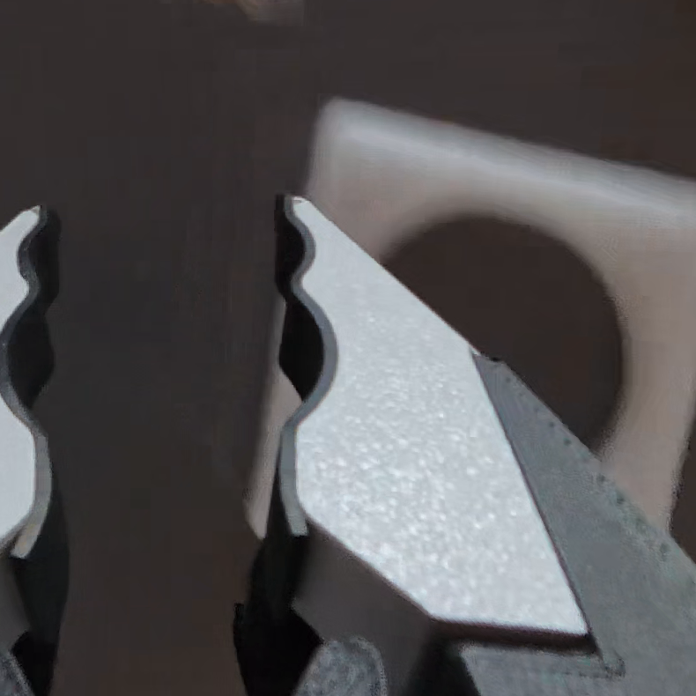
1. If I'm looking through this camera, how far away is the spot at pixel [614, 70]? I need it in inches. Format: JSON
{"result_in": 9.1}
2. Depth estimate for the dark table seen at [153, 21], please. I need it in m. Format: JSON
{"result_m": 0.180}
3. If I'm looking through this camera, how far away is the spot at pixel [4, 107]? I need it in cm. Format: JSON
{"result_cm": 16.9}
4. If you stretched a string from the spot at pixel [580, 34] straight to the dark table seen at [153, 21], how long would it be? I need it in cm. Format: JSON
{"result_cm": 12.7}
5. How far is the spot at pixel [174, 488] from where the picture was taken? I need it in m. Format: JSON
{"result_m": 0.198}
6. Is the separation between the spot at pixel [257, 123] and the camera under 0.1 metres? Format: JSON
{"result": false}
